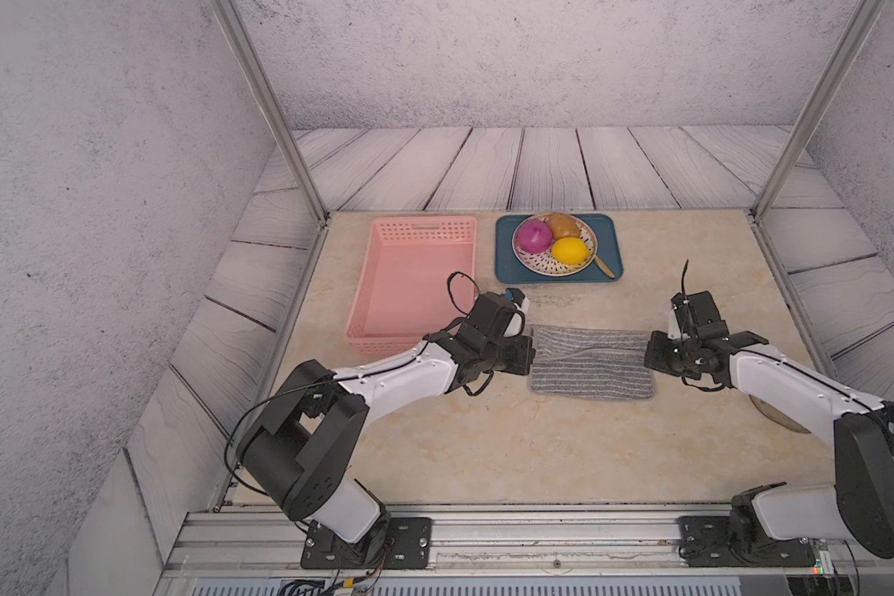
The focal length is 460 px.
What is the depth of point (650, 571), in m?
0.72
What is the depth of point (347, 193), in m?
1.23
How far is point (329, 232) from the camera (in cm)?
121.4
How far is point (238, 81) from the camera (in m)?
0.93
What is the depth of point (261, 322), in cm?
99.7
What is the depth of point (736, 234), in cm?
120.7
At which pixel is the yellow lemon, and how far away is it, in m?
(572, 250), 1.095 m
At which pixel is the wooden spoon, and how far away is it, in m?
(598, 261), 1.127 m
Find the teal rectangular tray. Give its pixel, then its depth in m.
(606, 227), 1.187 m
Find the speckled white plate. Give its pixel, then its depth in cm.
(556, 244), 111.1 cm
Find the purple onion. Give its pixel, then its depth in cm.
(534, 235), 109.5 cm
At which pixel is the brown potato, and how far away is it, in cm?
(562, 224), 114.4 cm
